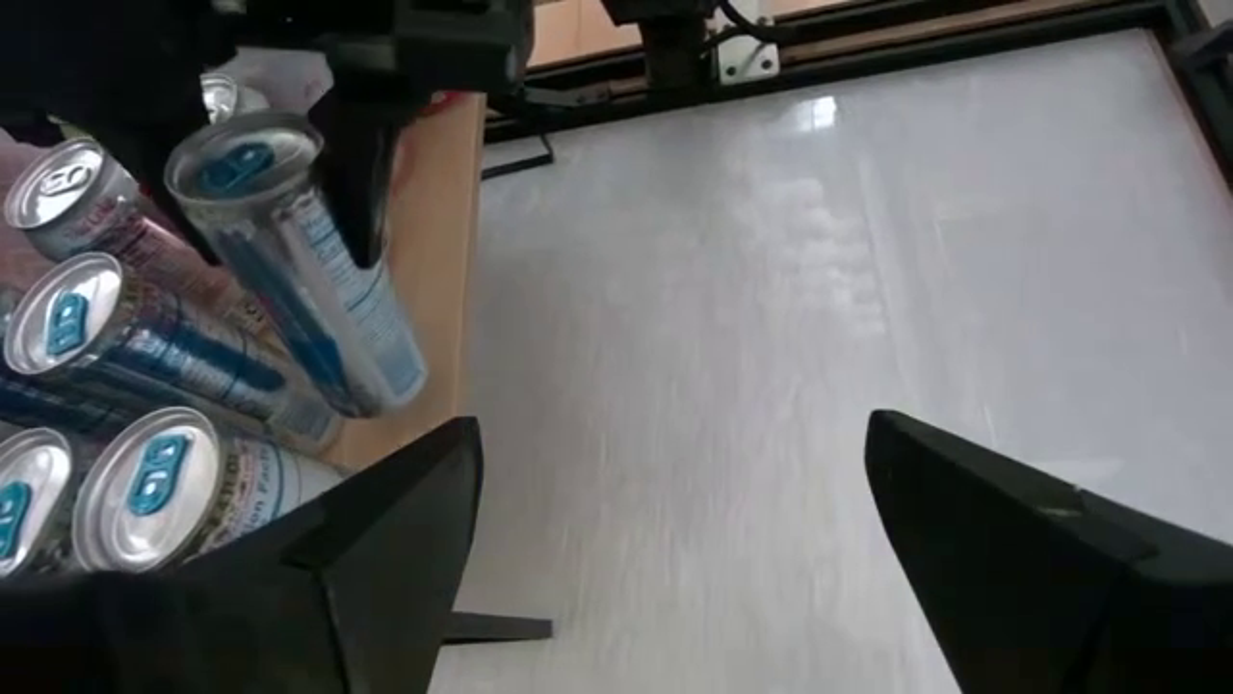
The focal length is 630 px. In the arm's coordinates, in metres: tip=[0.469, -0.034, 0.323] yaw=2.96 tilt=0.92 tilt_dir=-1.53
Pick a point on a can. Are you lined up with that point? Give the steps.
Can: pixel (241, 182)
Spot straight below the gripper: (778, 635)
Gap right in the picture: about -0.140 m
Gap up in the picture: about 0.108 m
Picture right, in the arm's axes = (cos(yaw), sin(yaw)) = (cos(2.96), sin(2.96)) = (-0.984, 0.181)
Picture up, in the arm's axes = (-sin(yaw), cos(yaw)) = (-0.181, -0.984)
Move = gap right * picture right + gap up * picture up = -0.140 * (-0.984, 0.181) + 0.108 * (-0.181, -0.984) = (0.118, -0.132) m
New position = tip + move = (0.469, -0.034) + (0.118, -0.132) = (0.587, -0.166) m
Distance to move = sqrt(0.118^2 + (-0.132)^2) = 0.177 m
Lined up (within 0.02 m)? 0.177 >= 0.02, so no
